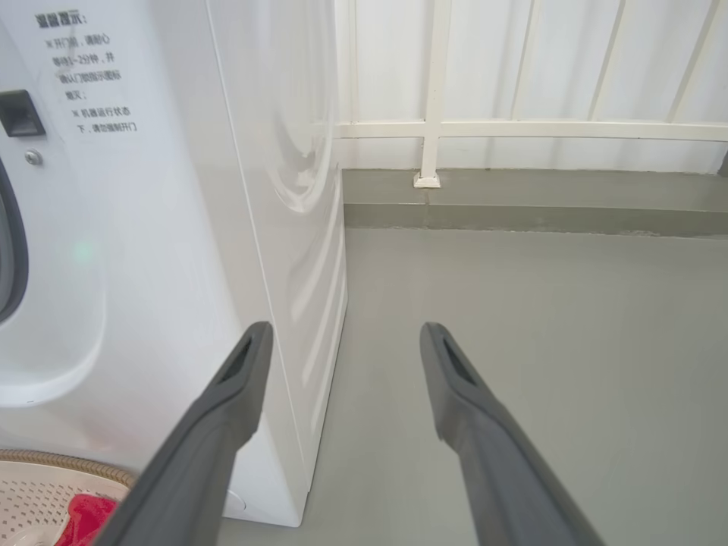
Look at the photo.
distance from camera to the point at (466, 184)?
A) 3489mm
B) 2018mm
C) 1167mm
C) 1167mm
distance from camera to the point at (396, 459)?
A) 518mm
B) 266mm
A) 518mm
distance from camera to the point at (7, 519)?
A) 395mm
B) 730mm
A) 395mm
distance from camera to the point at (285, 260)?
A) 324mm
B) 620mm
A) 324mm
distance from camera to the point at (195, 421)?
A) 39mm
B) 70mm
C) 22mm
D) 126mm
B) 70mm
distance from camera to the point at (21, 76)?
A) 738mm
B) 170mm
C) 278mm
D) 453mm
B) 170mm
